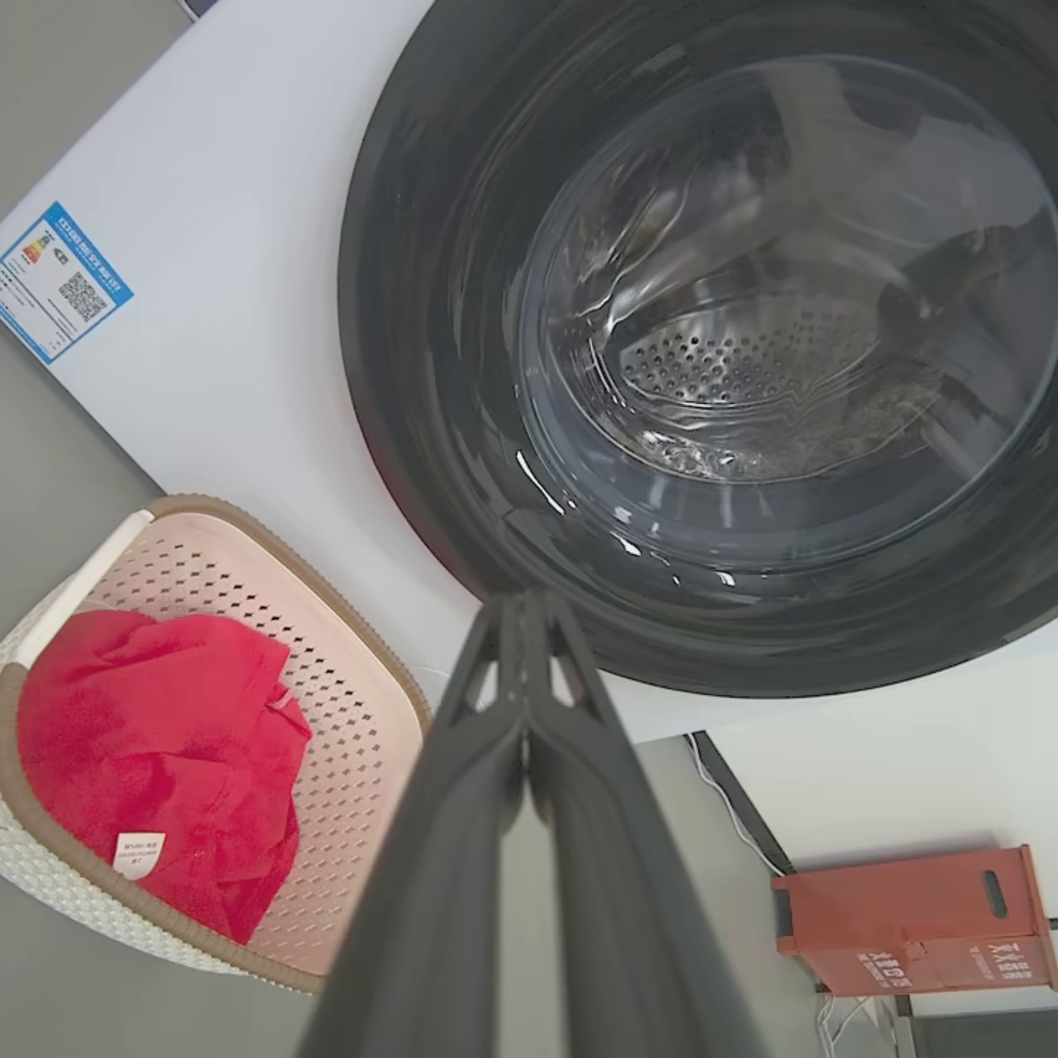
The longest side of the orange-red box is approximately 47.0 cm.
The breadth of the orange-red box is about 25.5 cm.
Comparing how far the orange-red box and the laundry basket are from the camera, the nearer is the laundry basket.
